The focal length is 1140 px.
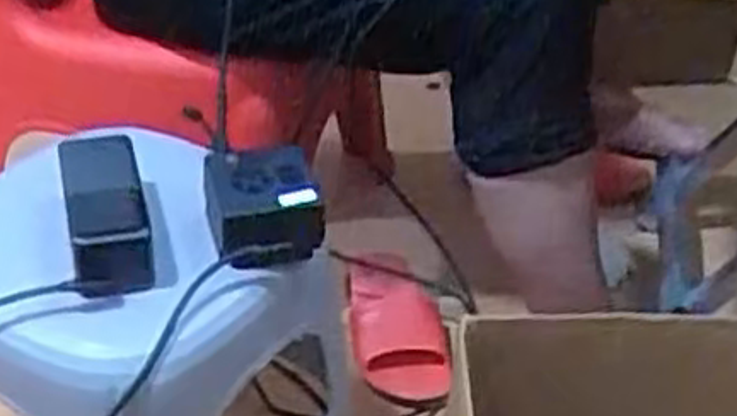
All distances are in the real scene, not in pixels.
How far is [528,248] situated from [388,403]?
0.916 ft

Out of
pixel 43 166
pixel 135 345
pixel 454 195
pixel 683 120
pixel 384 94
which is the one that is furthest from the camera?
pixel 683 120

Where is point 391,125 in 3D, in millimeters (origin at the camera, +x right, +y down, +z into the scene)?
(26, -92, 1273)

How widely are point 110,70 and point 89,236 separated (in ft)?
1.35

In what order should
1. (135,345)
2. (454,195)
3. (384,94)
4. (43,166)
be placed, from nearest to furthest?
1. (135,345)
2. (43,166)
3. (384,94)
4. (454,195)

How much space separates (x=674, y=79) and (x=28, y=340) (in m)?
1.09

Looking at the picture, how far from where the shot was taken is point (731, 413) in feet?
3.09

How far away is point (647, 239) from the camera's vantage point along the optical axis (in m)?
1.34

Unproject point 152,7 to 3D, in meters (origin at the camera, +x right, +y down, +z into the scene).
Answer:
(-0.216, -0.200, 1.141)

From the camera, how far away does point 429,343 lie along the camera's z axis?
114.6 cm

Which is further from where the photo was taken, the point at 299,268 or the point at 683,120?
the point at 683,120

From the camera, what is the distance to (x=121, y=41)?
1.10 m

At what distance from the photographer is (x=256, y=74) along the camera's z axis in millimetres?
1182

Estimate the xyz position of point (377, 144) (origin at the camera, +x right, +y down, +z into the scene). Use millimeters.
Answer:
(10, -68, 1216)

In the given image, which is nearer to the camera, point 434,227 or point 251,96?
point 251,96

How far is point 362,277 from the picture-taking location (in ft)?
4.05

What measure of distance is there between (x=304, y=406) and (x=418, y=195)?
11.74 inches

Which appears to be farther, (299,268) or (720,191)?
(720,191)

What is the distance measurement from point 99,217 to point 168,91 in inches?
13.72

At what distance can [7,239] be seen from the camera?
0.79 meters

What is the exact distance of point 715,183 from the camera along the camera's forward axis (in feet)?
4.44

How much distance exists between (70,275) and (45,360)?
2.33 inches
